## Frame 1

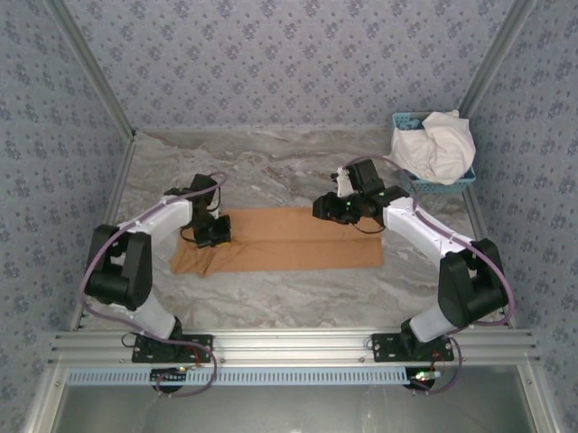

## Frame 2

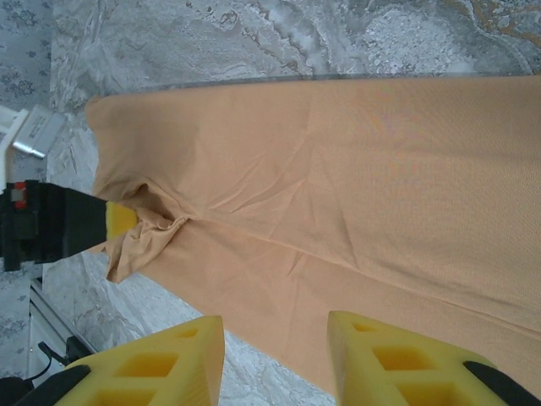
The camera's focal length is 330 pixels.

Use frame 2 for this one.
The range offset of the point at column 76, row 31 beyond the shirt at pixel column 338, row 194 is 257 mm.
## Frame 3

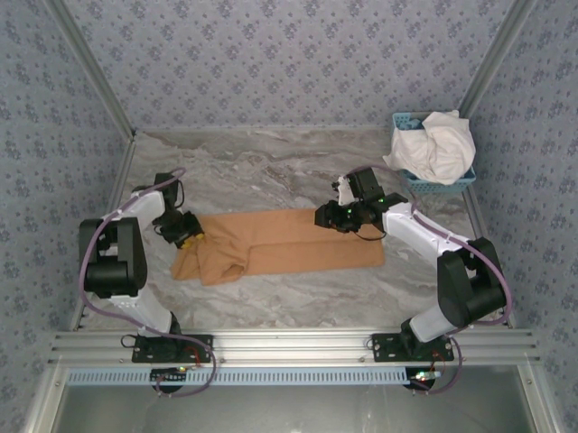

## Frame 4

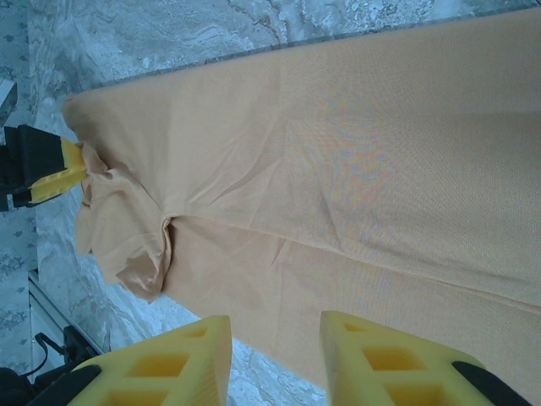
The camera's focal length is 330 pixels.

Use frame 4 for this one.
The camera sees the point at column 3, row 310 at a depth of 632 mm.
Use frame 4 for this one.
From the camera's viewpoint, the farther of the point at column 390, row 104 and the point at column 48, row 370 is the point at column 48, row 370.
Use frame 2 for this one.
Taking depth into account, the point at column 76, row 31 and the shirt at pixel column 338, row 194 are 487 mm apart.
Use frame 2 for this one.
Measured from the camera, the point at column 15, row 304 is 644 mm away.
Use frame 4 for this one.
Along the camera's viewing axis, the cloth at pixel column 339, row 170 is 193 mm out.
